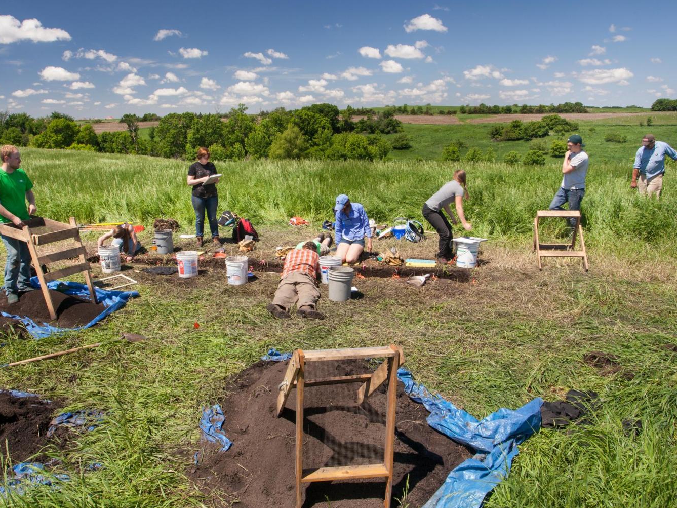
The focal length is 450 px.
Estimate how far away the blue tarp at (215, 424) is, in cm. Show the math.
Edges: (210, 405), (222, 451)
Physical span ≈ 34.2 cm
Apparent span = √((222 − 210)² + (451 − 405)²) = 48 px
Depth = focal length × physical span ÷ apparent span = 450 × 34.2 ÷ 48 = 320.6 cm
